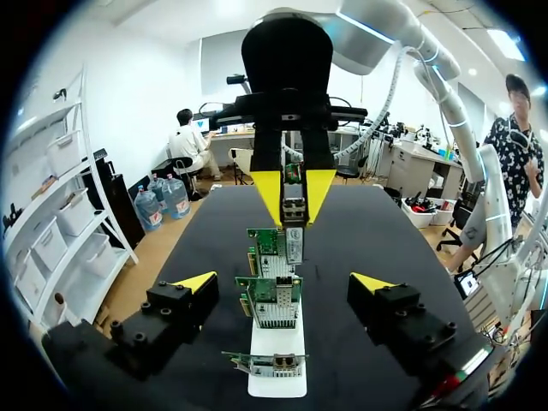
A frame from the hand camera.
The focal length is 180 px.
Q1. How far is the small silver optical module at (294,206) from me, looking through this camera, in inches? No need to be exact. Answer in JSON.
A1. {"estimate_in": 6}

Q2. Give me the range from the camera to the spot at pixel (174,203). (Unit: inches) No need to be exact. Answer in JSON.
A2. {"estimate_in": 67}

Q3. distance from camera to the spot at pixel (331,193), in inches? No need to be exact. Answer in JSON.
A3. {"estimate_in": 25}

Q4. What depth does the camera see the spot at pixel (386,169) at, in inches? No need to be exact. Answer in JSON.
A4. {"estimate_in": 99}

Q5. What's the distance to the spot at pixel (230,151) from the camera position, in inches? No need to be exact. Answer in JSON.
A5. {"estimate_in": 69}

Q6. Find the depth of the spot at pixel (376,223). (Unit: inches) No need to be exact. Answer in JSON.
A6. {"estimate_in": 19}

